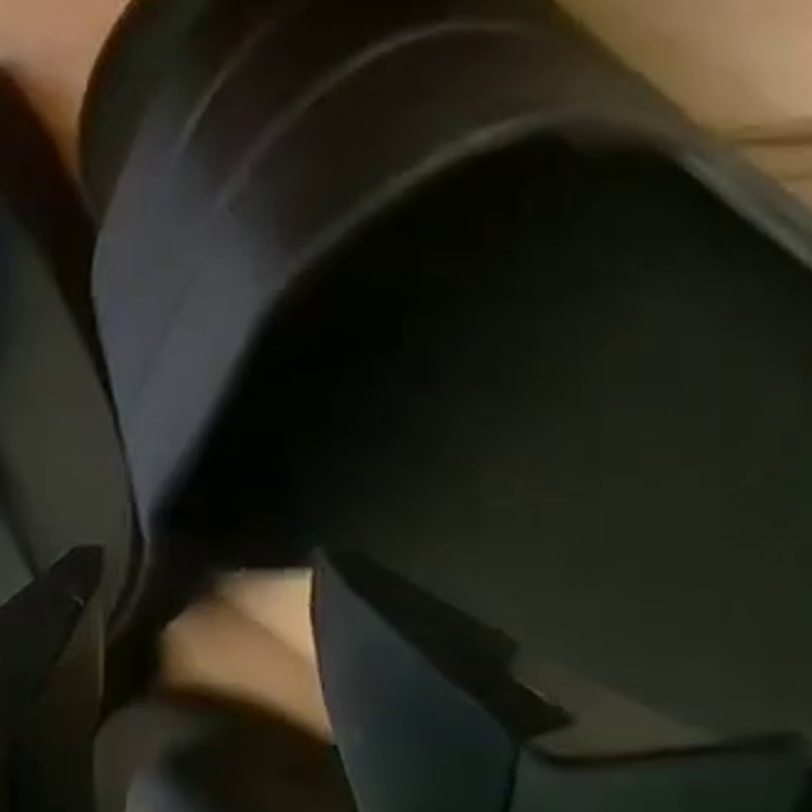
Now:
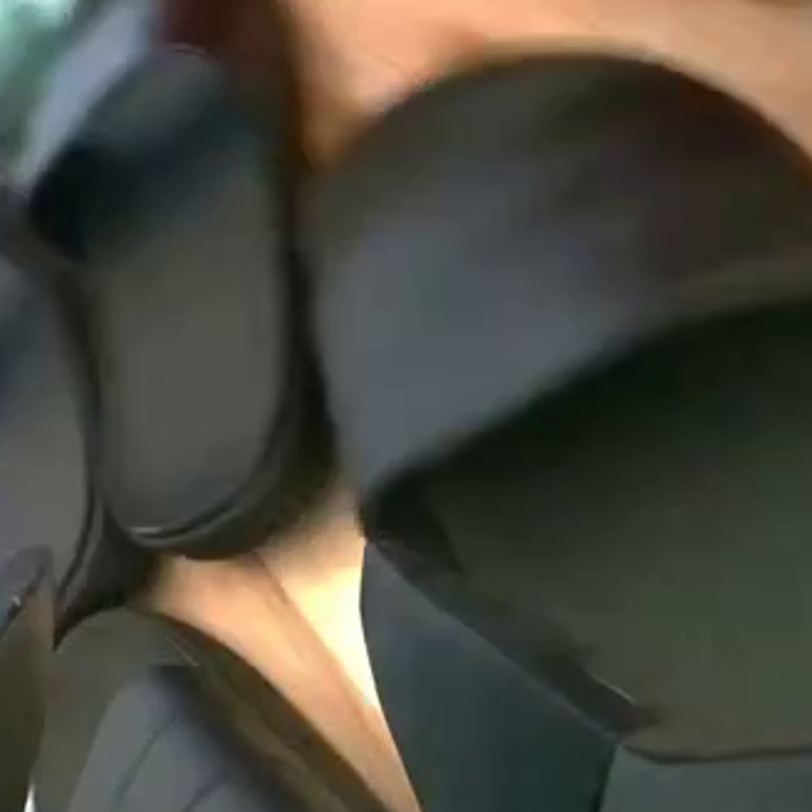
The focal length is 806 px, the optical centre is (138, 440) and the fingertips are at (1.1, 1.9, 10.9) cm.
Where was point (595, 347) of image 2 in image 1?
[293, 275]
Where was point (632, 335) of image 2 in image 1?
[323, 252]
